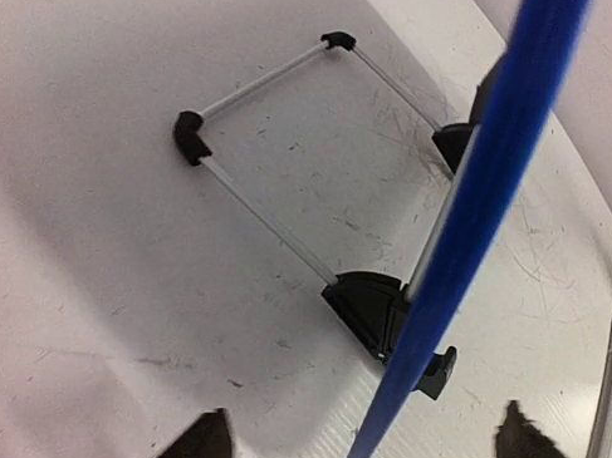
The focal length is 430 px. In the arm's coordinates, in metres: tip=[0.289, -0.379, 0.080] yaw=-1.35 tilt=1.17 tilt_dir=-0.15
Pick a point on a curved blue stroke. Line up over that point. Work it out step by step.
Curved blue stroke: at (495, 171)
Going straight down, the gripper lands at: (243, 439)
Gap right in the image ≈ -0.043 m (as if seen from straight overhead; perspective puts the point's pixel right of the landing spot)
Gap up in the image ≈ 0.015 m
Image right, in the arm's axes = (cos(yaw), sin(yaw)) = (cos(-1.35), sin(-1.35)) = (0.219, -0.976)
Image up, in the arm's axes = (-sin(yaw), cos(yaw)) = (0.976, 0.219)
Move = gap right · image right + gap up · image up = -0.043 · (0.219, -0.976) + 0.015 · (0.976, 0.219) = (0.005, 0.045) m
Target = tip + move = (0.289, -0.379) + (0.005, 0.045) = (0.294, -0.334) m
Distance to move = √(0.005² + 0.045²) = 0.045 m
Already lined up (within 0.02 m)? 0.045 ≥ 0.02, so no
